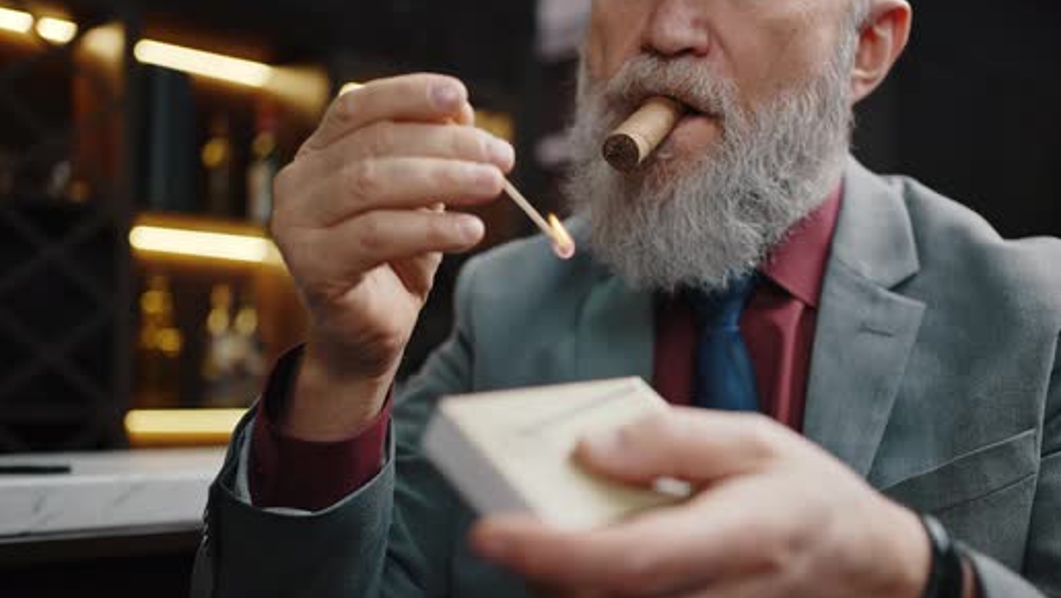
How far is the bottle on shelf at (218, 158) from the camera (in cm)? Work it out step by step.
Opposite edges: (218, 113), (218, 215)
Physical size ≈ 33.0 cm
Apparent size = 215 - 113 = 102 px
Focal length ≈ 980 px
Distance from the camera = focal length · physical size / apparent size = 980 · 33.0 / 102 = 317.1 cm
